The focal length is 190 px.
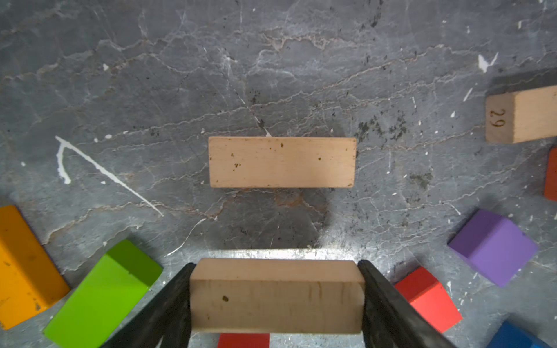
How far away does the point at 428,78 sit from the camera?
0.361 ft

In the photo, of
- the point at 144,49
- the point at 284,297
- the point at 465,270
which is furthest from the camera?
the point at 465,270

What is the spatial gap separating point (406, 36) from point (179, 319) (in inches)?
6.78

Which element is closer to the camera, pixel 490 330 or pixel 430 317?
pixel 430 317

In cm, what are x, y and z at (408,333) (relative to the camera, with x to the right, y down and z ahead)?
(4.2, 5.1, 6.3)

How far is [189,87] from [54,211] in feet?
0.345

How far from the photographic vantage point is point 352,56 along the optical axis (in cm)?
10.7

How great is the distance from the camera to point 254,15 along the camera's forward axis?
10.3 cm

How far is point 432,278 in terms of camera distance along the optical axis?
0.376 ft

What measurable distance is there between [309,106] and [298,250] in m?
0.081

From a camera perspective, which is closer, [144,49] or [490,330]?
[144,49]

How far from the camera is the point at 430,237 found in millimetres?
123

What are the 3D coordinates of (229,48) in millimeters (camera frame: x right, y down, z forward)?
(-26, -59, 105)

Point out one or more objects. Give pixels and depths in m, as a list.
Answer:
- tan wood block [276,298]: 0.082 m

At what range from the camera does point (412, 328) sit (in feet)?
0.204

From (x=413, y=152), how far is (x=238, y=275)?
11.4 centimetres

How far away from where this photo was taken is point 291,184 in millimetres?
100

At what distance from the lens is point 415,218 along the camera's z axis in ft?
0.397
